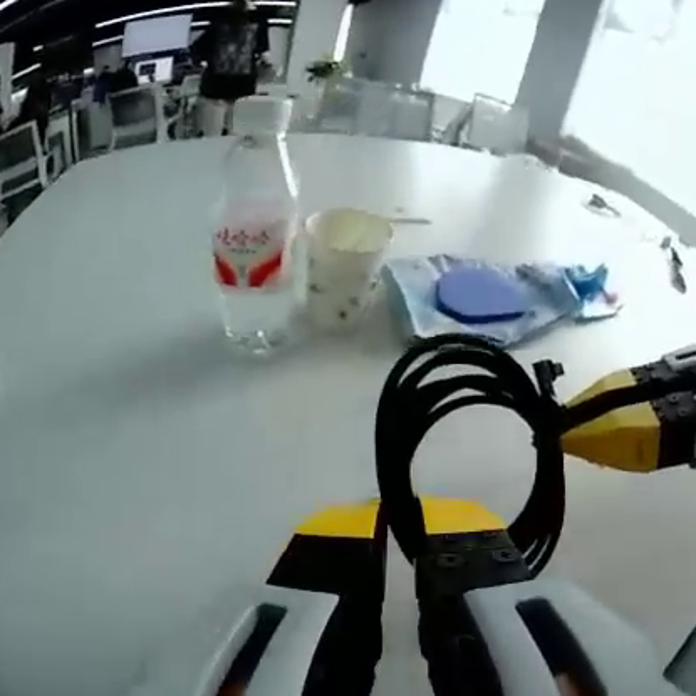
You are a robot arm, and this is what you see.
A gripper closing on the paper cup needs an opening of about 5.3 cm.
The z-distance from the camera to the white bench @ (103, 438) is 17.4 cm.
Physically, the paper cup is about 9.9 cm in length.
